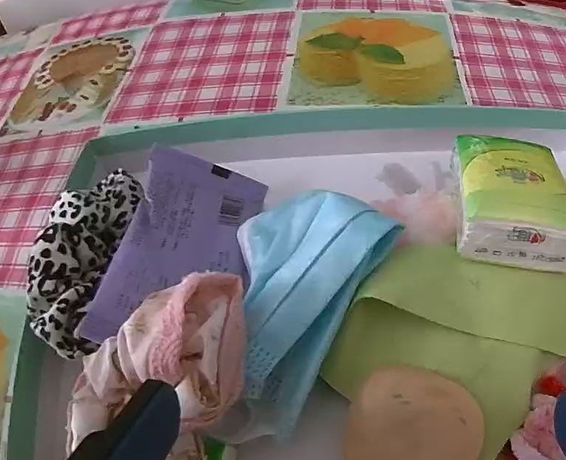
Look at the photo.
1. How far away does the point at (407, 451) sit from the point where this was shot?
~13.3cm.
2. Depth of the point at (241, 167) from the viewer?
~25.0cm.
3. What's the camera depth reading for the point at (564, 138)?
~22.3cm.
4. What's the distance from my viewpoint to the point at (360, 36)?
~31.2cm.
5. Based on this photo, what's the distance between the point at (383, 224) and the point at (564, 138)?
~15.5cm.
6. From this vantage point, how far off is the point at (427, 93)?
~27.1cm.
